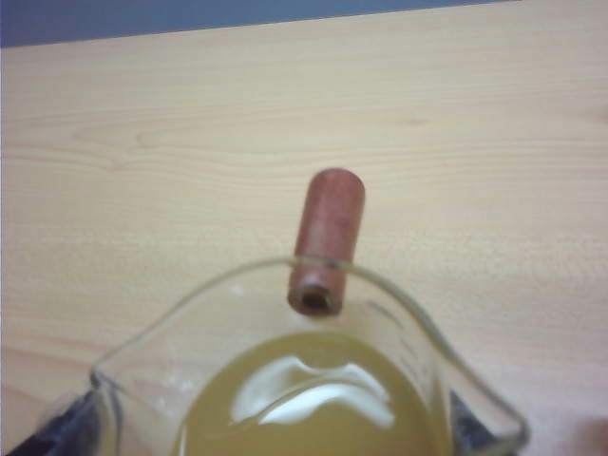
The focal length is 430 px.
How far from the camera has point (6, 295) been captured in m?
0.178

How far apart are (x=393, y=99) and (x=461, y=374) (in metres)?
0.180

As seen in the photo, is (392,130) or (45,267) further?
(392,130)

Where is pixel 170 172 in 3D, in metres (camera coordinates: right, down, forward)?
(-0.075, -0.029, 0.233)

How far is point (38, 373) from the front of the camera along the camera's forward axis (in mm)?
147

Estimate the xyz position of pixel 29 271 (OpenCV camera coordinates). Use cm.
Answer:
(-12.1, 1.9, 18.8)

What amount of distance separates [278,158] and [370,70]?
112 millimetres

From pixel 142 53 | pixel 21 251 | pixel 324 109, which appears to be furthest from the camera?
pixel 142 53

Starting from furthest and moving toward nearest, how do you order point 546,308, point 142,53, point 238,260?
point 142,53 → point 238,260 → point 546,308

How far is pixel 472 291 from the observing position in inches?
5.84

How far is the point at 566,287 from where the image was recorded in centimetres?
14.4

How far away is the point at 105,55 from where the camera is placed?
15.72 inches

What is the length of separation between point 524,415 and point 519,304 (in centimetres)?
3.8

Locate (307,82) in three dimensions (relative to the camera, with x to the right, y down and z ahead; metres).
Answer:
(-0.001, -0.099, 0.296)

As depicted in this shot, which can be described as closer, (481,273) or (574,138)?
(481,273)

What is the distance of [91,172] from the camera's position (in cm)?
24.4

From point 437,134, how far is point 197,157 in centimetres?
13.0

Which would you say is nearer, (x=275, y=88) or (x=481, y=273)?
(x=481, y=273)

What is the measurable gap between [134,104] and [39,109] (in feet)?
0.261

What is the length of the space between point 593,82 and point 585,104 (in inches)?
1.12

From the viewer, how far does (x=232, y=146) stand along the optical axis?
0.800 feet

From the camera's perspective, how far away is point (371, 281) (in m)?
0.154

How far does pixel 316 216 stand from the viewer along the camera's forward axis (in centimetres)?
11.9
